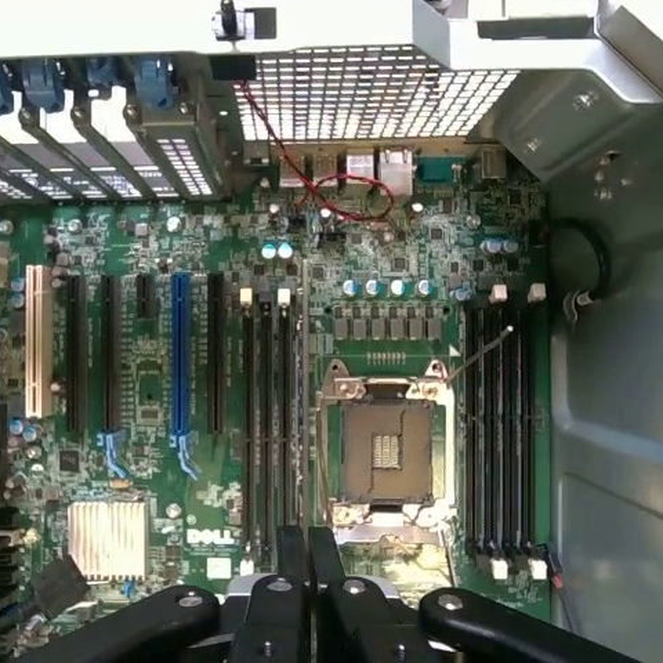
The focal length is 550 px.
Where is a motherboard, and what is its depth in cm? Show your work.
Position in the image: (217, 373)
Opposite edges: (8, 415), (547, 384)
Size in pixels = sqrt((547 - 8)**2 + (415 - 384)**2) = 540 px
True size ~ 31.0 cm
Depth = focal length * true size / size in pixels = 550 * 31.0 / 540 = 31.6 cm
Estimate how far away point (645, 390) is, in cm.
22.4
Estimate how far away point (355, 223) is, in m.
0.311
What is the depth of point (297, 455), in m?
0.309
